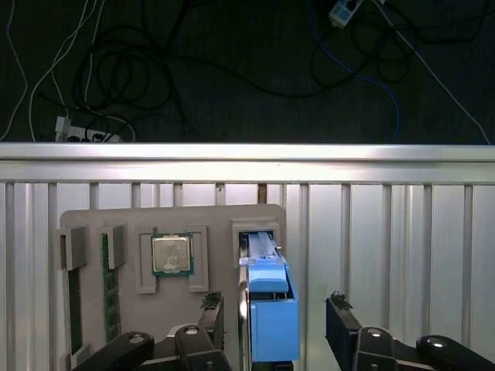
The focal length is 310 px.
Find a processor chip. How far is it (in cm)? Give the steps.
Position in the image: (171, 249)
Opposite edges: (171, 234), (172, 275)
Apparent size = √((172 − 171)² + (275 − 234)²) = 41 px
Real size ≈ 3.6 cm
Distance from the camera = focal length × real size / apparent size = 310 × 3.6 / 41 = 27.2 cm
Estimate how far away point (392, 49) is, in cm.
109.4
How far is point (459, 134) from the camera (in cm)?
110.5
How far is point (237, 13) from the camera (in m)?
1.08
